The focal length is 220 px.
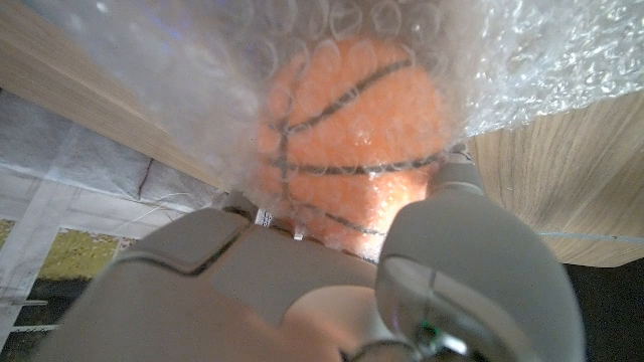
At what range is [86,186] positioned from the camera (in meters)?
0.365

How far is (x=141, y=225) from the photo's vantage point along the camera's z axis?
41.8 cm

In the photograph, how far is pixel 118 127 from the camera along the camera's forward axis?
0.740 ft

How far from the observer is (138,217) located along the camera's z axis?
1.365 ft

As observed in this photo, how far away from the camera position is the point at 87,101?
0.193 metres

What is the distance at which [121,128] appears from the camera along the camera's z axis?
8.84 inches
